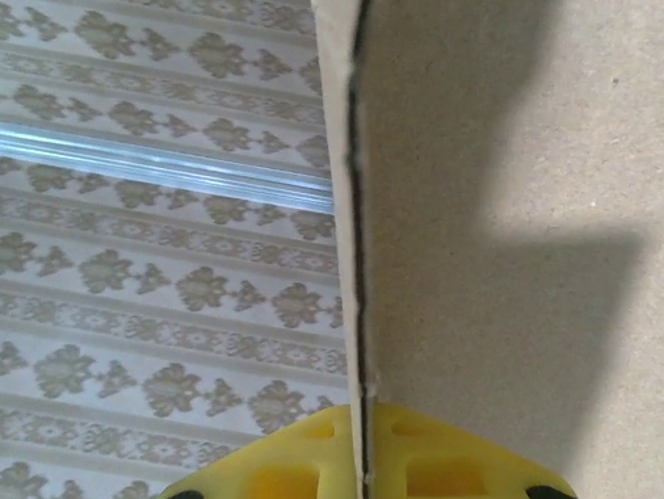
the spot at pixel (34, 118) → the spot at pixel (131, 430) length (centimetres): 47.5
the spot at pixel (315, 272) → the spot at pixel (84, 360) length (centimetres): 32.2
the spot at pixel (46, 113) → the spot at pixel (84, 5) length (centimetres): 23.5
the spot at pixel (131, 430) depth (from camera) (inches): 25.0
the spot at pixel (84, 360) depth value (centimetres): 66.8
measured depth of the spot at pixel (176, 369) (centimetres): 67.2
